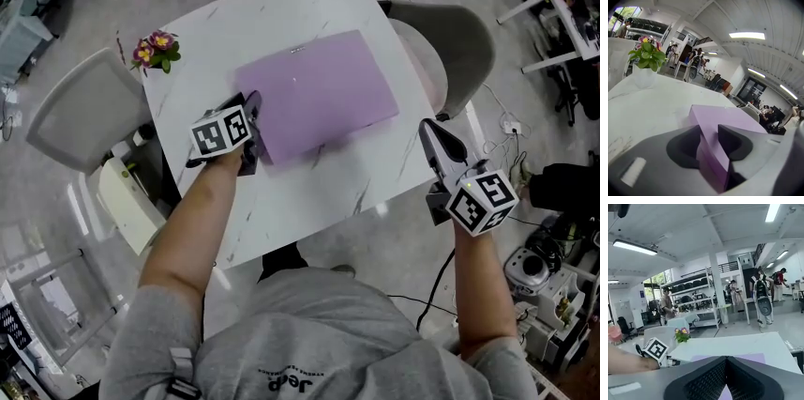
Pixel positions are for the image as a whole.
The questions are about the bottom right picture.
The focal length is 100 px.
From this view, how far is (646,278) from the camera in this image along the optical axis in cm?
471.3

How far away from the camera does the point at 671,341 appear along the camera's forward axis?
724 millimetres

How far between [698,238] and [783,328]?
3.438 meters

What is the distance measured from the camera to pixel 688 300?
11.488 ft

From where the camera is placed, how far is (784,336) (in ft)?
4.907

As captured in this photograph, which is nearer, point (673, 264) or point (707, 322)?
point (707, 322)

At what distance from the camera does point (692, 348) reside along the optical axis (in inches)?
24.63

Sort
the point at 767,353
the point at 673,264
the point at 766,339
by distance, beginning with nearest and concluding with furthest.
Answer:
the point at 767,353
the point at 766,339
the point at 673,264

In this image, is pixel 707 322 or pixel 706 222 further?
pixel 707 322

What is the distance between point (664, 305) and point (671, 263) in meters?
1.910

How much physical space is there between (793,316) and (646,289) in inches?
302.66

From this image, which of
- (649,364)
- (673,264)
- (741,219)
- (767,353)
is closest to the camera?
(649,364)

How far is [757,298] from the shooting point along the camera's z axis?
6.725 ft

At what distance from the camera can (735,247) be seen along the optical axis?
3.007 m

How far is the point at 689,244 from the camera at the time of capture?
3050mm

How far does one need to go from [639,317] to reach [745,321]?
18.090ft

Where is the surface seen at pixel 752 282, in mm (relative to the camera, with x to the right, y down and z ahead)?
(1168, -514, 2279)

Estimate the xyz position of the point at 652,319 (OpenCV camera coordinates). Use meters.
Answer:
(-3.248, 1.038, 5.682)

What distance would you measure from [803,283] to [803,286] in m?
0.128

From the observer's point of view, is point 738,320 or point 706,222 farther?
point 738,320

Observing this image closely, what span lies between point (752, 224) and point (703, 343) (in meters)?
3.156

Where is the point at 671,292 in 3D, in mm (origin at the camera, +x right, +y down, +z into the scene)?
(-1248, -353, 3582)

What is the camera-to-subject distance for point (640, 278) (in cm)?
452.5
